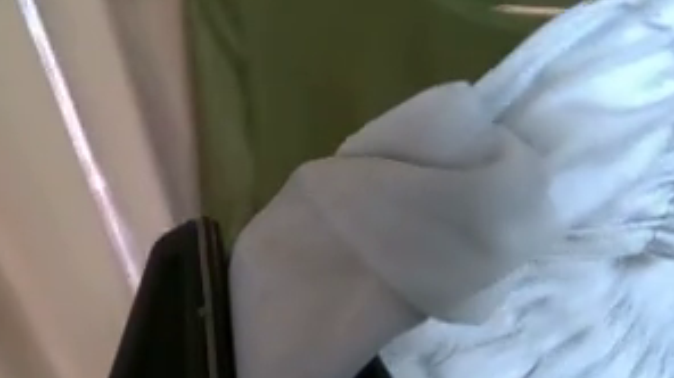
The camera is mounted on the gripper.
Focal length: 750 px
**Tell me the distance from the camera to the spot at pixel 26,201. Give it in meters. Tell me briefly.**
Looks like 0.702 meters.

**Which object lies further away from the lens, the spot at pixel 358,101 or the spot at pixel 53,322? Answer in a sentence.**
That's the spot at pixel 53,322.

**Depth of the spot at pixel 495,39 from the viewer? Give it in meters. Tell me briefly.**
0.574 meters.

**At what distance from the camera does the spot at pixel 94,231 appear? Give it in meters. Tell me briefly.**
Somewhere near 0.746 meters.

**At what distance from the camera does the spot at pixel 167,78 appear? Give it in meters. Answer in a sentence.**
I'd estimate 0.708 meters.

